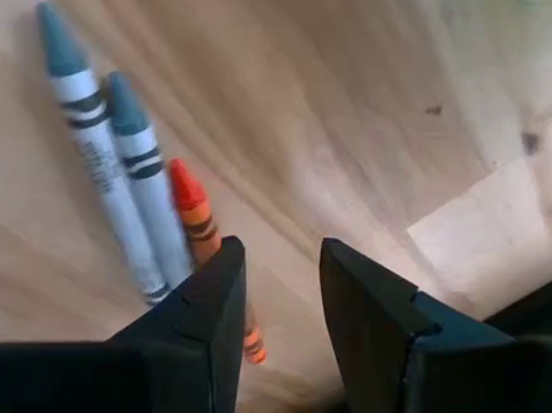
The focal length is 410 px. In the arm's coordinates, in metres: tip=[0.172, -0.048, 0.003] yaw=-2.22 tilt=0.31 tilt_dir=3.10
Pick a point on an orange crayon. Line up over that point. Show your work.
Orange crayon: at (193, 205)
Where the gripper would land: (275, 215)
Gap right in the picture ~ -0.023 m
Gap up in the picture ~ 0.012 m
Picture right, in the arm's axes = (cos(yaw), sin(yaw)) = (cos(-2.22), sin(-2.22)) = (-0.605, -0.797)
Picture up, in the arm's axes = (-sin(yaw), cos(yaw)) = (0.797, -0.605)
Move = gap right * picture right + gap up * picture up = -0.023 * (-0.605, -0.797) + 0.012 * (0.797, -0.605) = (0.023, 0.011) m
New position = tip + move = (0.172, -0.048) + (0.023, 0.011) = (0.195, -0.037) m
Length of the move = sqrt(0.023**2 + 0.011**2) = 0.025 m
Lined up already (within 0.02 m)? 0.025 >= 0.02, so no
